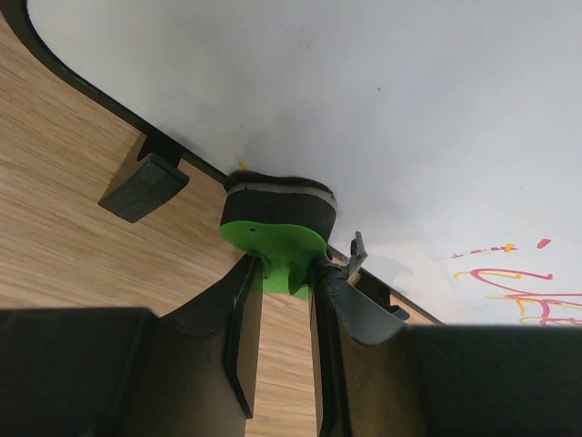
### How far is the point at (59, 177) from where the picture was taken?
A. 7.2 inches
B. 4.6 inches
B

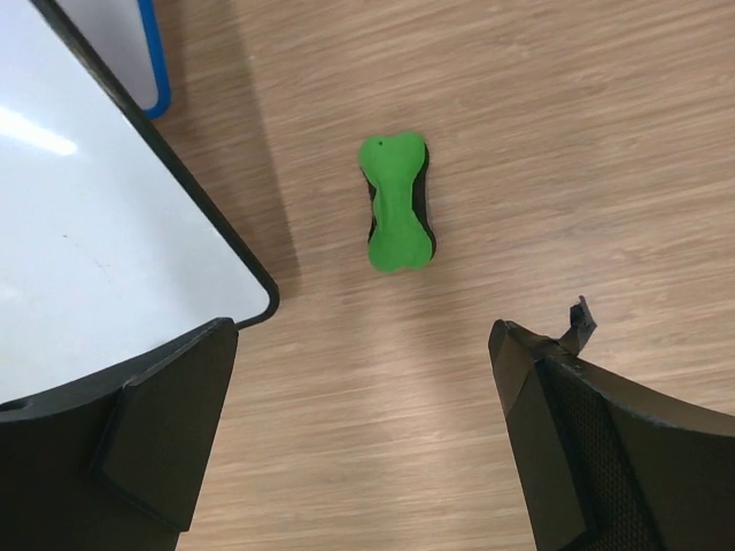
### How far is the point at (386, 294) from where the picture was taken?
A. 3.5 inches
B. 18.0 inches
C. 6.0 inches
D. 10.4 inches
D

